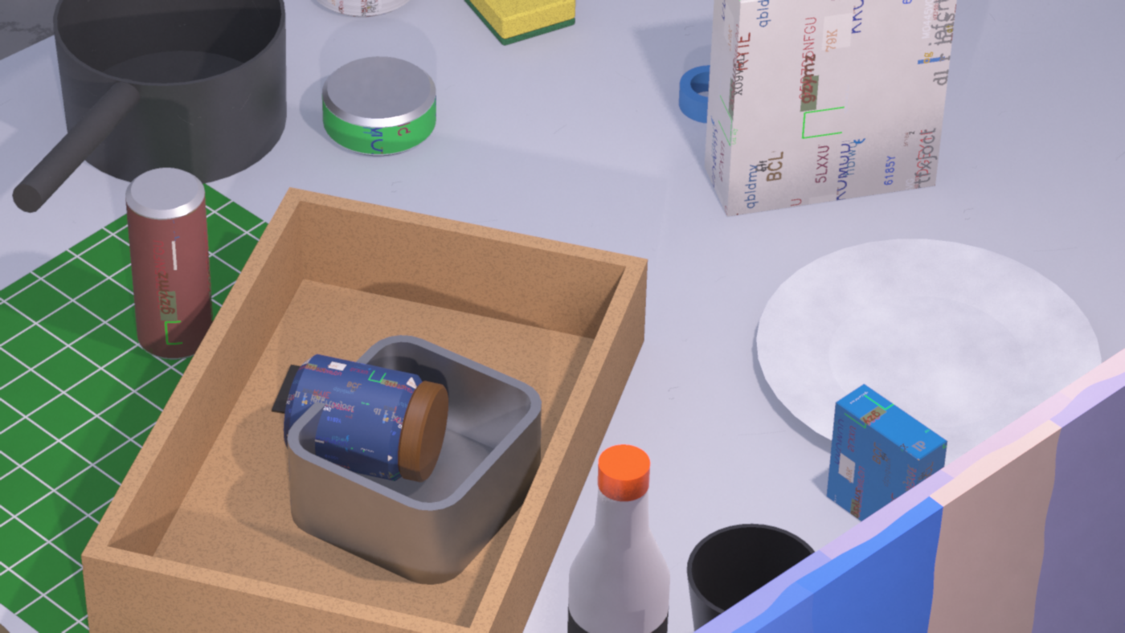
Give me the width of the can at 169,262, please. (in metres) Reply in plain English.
Side to side, the width of the can at 169,262 is about 0.05 meters.
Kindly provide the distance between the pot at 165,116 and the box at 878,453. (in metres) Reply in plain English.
Going straight from the pot at 165,116 to the box at 878,453 covers 0.60 meters.
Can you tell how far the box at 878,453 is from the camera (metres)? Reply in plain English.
The distance between the camera and the box at 878,453 comes out to 2.20 meters.
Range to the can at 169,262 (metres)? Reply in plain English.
The distance between the lens and the can at 169,262 is 2.29 meters.
